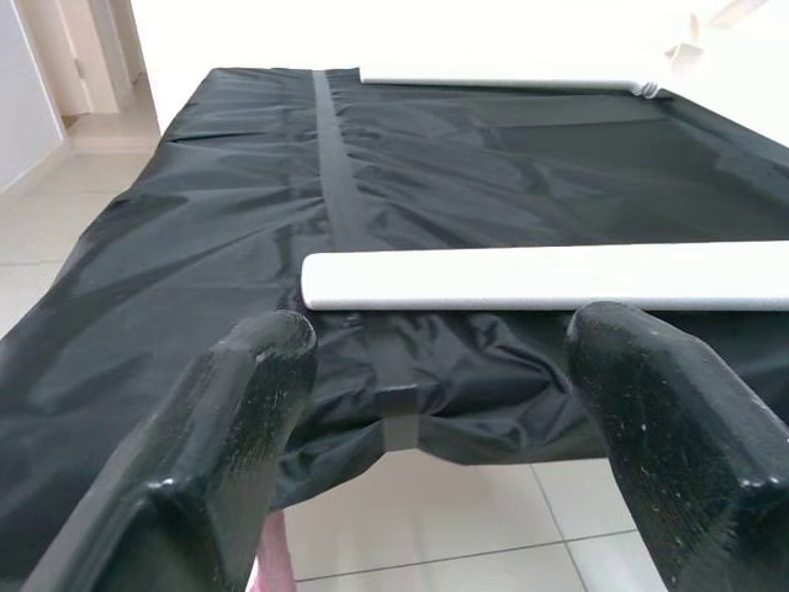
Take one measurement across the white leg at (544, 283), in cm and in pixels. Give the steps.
Physical size: about 2.8 cm
Opposite edges: (544, 247), (544, 310)
Apparent size = 310 - 247 = 63 px
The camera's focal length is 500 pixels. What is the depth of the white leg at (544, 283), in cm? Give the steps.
Depth = focal length * physical size / apparent size = 500 * 2.8 / 63 = 22.2 cm
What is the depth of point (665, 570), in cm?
7.1
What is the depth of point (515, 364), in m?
0.195
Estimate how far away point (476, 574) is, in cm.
79.7
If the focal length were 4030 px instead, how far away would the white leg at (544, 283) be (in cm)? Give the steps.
Depth = focal length * physical size / apparent size = 4030 * 2.8 / 63 = 179.1 cm
